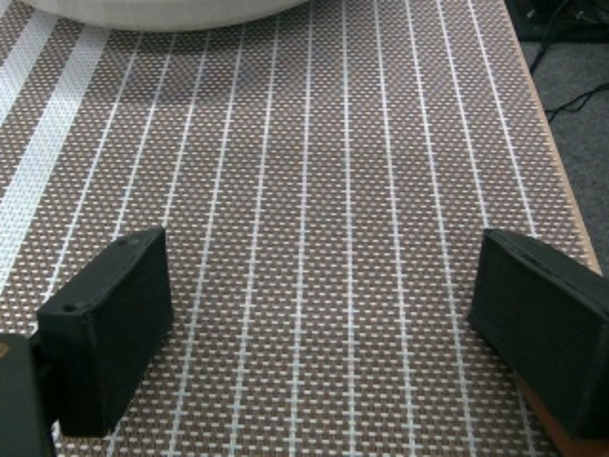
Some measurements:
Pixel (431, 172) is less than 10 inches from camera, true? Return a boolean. True
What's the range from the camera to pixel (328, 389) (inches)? The camera is 3.7 inches from pixel (328, 389).
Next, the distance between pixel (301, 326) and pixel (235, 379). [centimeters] Roughly 2.0 centimeters.
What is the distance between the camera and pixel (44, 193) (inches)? I'd estimate 4.6 inches.
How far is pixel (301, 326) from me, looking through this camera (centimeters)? Close to 10.2 centimeters.
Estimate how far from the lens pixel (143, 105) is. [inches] 5.3 inches from the camera.
